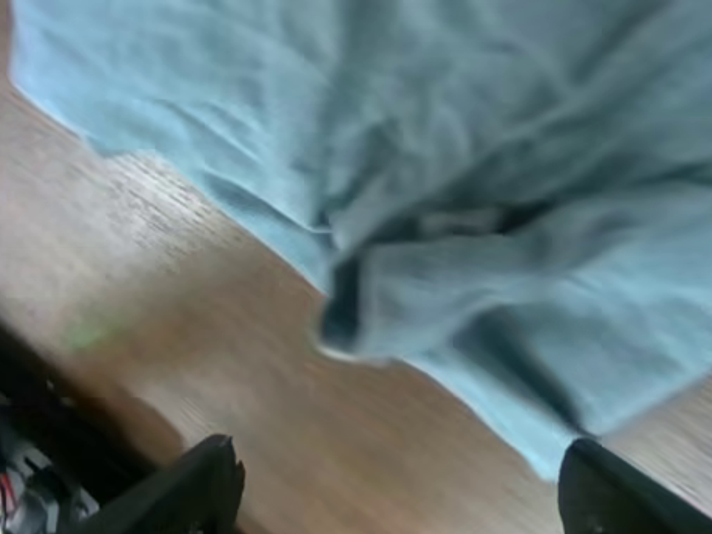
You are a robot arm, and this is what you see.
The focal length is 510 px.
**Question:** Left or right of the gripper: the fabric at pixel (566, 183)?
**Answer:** Right.

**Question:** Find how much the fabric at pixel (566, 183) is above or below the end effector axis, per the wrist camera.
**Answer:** Up by 38 mm.

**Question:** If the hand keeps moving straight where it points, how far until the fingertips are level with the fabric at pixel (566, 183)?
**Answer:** 63 mm.

